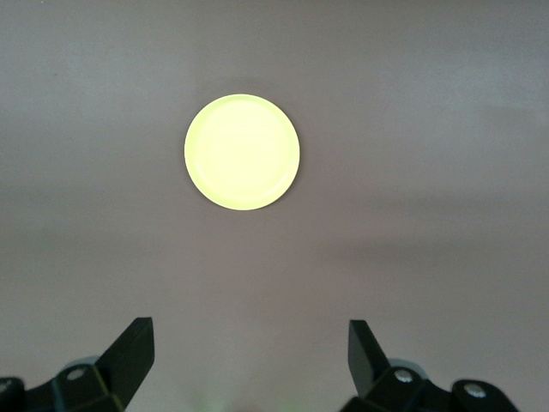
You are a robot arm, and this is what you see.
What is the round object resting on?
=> The round yellow object is resting on a plain grey surface.
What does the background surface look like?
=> It is a plain, smooth grey surface with faint shadows and soft reflections.
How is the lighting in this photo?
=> Dim and soft, with faint shadows
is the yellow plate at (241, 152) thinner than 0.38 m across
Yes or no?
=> Yes
